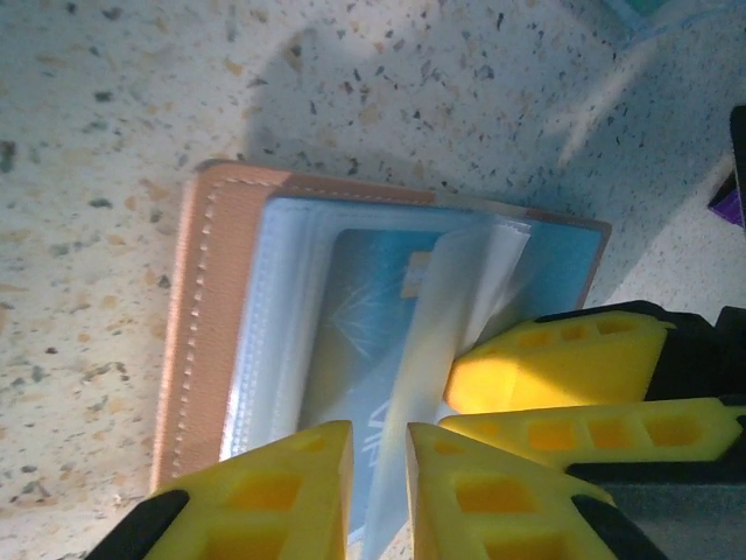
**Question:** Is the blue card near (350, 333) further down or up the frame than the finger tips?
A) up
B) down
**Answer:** A

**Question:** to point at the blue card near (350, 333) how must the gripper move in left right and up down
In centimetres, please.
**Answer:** Left by 0.7 cm, up by 1.5 cm.

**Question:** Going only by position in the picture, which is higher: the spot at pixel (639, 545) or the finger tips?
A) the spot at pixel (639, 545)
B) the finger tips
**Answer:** B

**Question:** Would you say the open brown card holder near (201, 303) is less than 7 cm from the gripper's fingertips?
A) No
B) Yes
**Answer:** B

